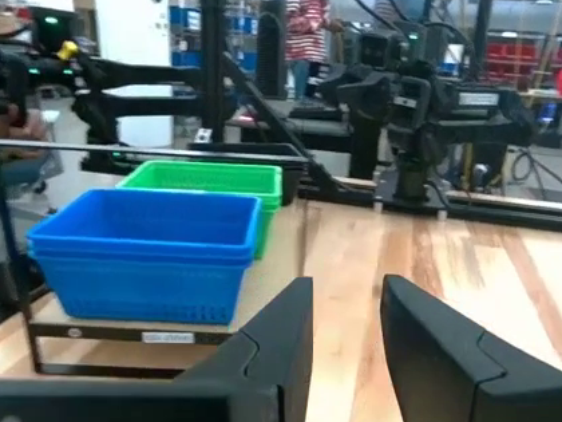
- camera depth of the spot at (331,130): 1.450 meters
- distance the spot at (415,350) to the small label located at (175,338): 0.277 meters
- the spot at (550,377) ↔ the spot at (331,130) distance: 1.430 meters
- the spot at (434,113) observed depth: 0.643 meters
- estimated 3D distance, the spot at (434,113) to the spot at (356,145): 0.679 meters
